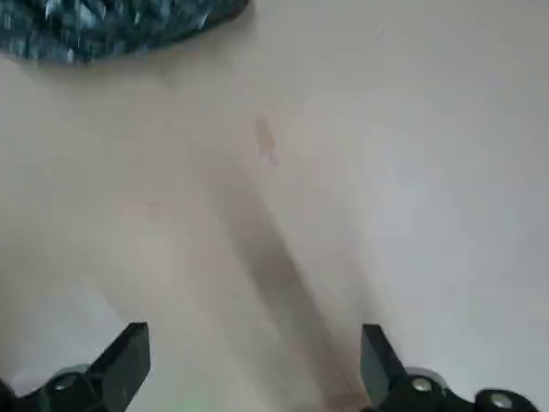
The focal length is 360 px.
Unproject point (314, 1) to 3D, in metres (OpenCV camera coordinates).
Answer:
(0.047, -0.240, 0.425)

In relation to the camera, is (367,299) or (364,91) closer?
(364,91)

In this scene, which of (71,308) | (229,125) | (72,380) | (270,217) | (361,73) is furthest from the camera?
(71,308)

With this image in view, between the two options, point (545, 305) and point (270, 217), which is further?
point (545, 305)

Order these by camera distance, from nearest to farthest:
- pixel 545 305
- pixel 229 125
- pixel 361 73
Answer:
pixel 361 73 < pixel 229 125 < pixel 545 305

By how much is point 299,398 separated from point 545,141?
2.025 ft

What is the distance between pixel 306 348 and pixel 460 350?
0.912 ft

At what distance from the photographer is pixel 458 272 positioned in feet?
1.873

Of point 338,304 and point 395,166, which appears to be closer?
point 395,166

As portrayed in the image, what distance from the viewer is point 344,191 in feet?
1.717

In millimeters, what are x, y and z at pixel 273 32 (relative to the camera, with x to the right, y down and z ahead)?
(-1, -212, 441)

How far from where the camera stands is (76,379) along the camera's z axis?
0.320ft

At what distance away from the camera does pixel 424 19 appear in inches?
16.75

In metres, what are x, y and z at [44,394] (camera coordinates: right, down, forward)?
(-0.060, 0.049, 0.093)

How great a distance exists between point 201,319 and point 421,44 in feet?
1.795

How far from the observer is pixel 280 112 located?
48.1cm

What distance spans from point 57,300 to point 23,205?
0.190 m

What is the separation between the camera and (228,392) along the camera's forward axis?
0.723 meters

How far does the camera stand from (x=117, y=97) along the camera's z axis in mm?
486

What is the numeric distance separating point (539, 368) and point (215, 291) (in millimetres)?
608

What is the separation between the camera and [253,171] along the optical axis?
51.9 centimetres

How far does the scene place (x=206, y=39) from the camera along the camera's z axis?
449 mm

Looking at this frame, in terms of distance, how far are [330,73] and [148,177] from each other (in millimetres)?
296
